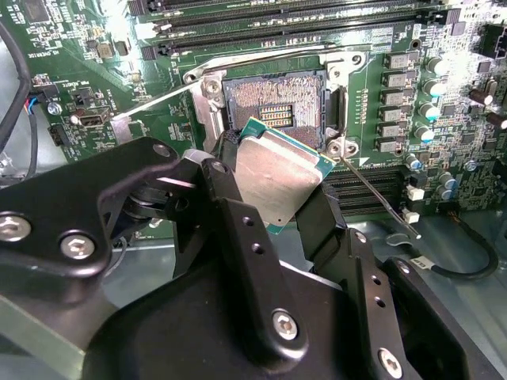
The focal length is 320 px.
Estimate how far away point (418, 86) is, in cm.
18.4
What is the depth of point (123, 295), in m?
0.208
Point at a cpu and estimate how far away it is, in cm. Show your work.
Pixel: (276, 176)
Edges: (238, 143), (306, 200)
Span in pixels = sqrt((306 - 238)^2 + (200 - 143)^2) = 89 px
Actual span: about 4.4 cm
Depth = focal length * actual span / span in pixels = 320 * 4.4 / 89 = 15.8 cm
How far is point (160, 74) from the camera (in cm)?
18.0
